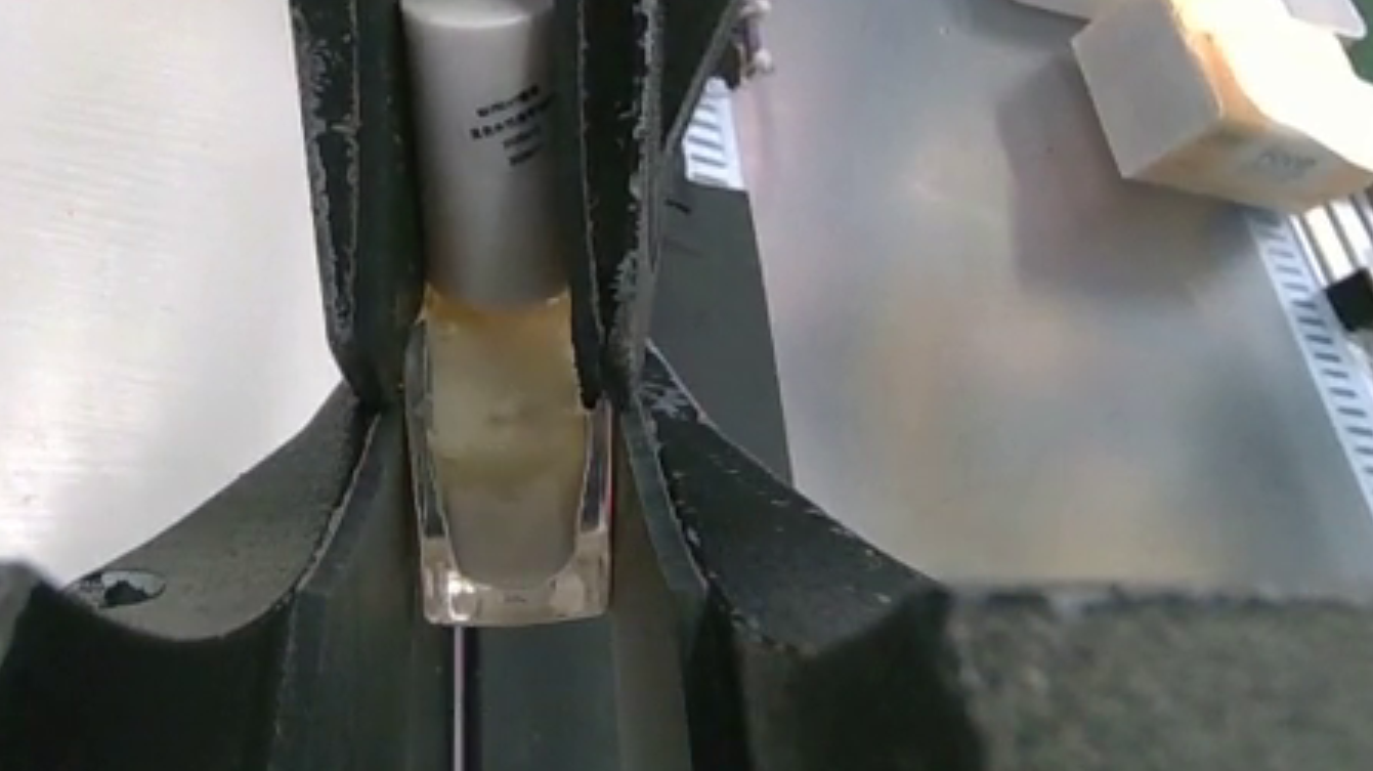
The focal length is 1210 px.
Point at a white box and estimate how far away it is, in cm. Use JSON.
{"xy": [1227, 96], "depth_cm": 60.0}
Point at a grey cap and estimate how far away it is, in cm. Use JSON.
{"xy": [477, 155], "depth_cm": 10.8}
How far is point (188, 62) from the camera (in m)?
0.470
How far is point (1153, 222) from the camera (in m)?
0.646
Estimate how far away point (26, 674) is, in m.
0.038
